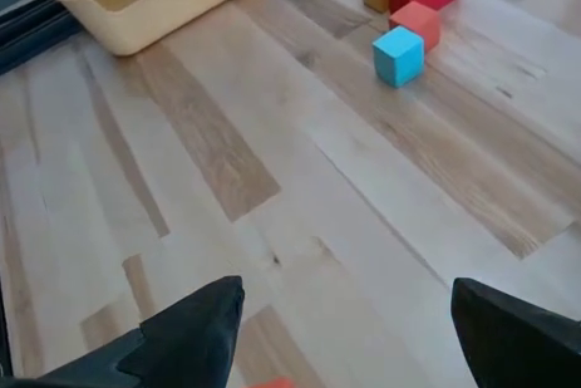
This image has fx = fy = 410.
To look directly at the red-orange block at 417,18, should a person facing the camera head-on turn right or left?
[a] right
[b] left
[b] left
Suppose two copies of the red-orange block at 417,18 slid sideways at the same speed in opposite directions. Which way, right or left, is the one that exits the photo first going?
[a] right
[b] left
[a] right
